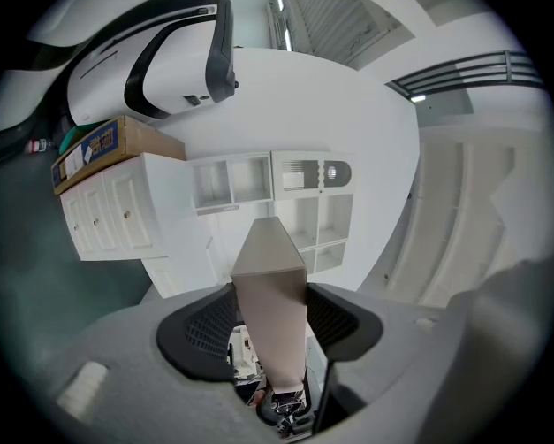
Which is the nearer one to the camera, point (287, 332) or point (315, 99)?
point (287, 332)

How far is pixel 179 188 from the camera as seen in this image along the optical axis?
0.598m

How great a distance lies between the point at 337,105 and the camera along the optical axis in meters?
0.922

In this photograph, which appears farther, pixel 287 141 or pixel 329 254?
pixel 329 254

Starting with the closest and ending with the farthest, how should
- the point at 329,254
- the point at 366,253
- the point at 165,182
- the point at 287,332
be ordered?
1. the point at 287,332
2. the point at 165,182
3. the point at 329,254
4. the point at 366,253

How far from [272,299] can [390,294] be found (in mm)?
6563

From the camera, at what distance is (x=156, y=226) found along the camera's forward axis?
40.5 cm

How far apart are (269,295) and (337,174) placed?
0.999 metres

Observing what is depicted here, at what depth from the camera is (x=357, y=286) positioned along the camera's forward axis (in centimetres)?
190.5

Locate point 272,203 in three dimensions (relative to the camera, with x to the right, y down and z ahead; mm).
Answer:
(-31, -126, 918)

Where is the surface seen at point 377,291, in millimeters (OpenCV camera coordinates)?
(4006, 2777, 4231)

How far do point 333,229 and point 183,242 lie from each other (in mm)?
1273

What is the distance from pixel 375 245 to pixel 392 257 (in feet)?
12.625

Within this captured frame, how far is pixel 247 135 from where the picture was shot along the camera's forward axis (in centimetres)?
88.7

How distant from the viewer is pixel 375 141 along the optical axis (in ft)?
3.705

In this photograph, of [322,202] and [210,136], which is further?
[322,202]

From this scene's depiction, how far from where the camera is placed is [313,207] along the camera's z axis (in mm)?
1023

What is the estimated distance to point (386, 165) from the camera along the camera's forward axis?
4.163ft

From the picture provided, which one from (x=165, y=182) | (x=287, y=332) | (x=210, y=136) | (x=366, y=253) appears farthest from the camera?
(x=366, y=253)

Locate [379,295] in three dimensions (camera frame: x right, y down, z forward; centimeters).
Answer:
(407.6, 295.4, 415.5)

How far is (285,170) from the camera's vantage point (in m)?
0.805

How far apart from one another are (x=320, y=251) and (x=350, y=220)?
0.507 meters
